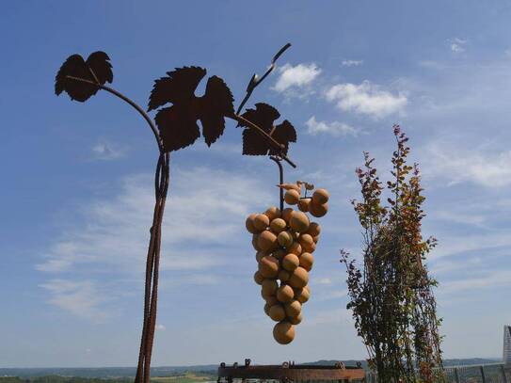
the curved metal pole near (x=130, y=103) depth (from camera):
301 cm
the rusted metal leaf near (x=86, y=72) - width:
28 cm
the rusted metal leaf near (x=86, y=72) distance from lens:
304 cm
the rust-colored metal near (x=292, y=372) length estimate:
68 cm
